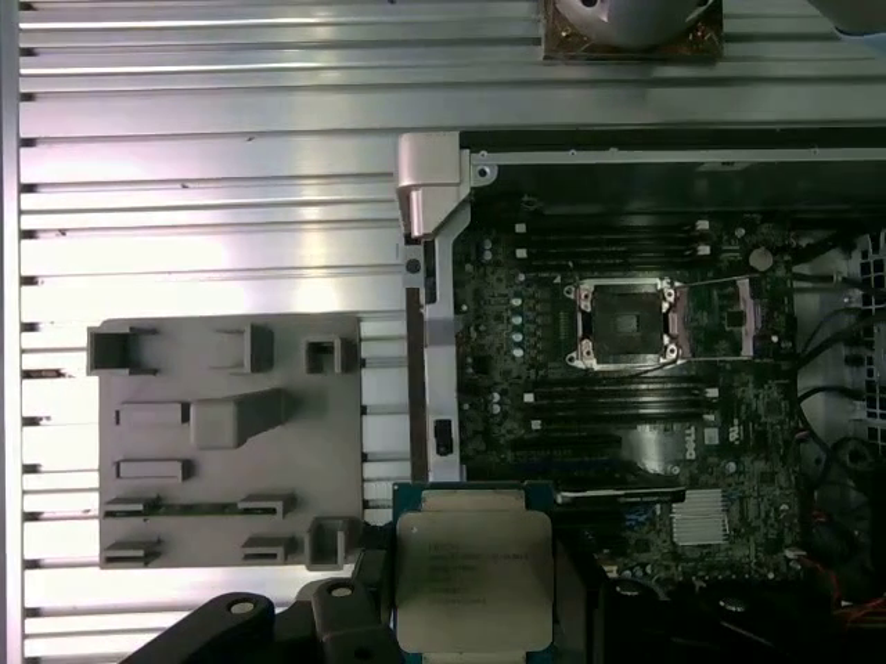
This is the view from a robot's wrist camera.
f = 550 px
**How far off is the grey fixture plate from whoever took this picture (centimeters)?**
31.7

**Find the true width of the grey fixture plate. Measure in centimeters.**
21.6

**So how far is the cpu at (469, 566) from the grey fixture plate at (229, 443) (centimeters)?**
21.8

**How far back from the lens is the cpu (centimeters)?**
14.3

